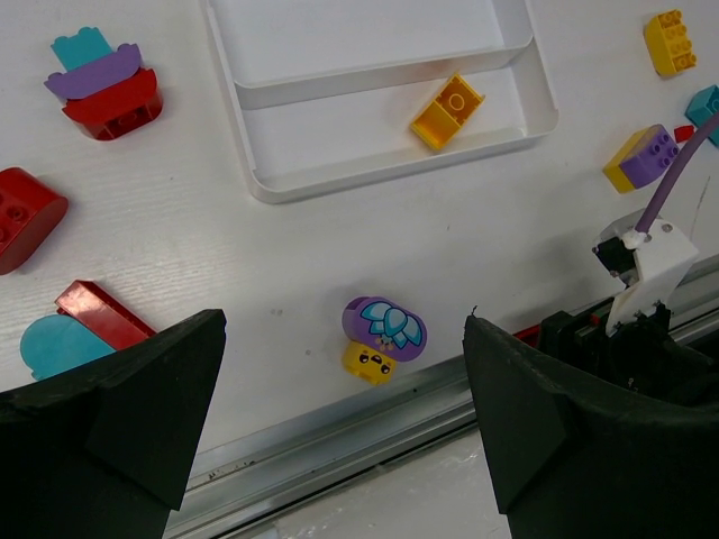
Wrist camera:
depth gap the spot at column 563, row 257 vs the spot at column 181, row 518: 100 millimetres.
spatial distance the spot at column 181, row 518 to the spot at column 242, row 487: 47 millimetres.
the spot at column 140, row 376 to the spot at column 607, row 107 dist: 502 millimetres.
distance from camera to the spot at column 462, row 168: 395 millimetres.
depth separation the spot at column 165, row 309 to the spot at column 607, row 107: 127 millimetres.
the spot at column 140, row 376 depth (from camera): 94 millimetres.
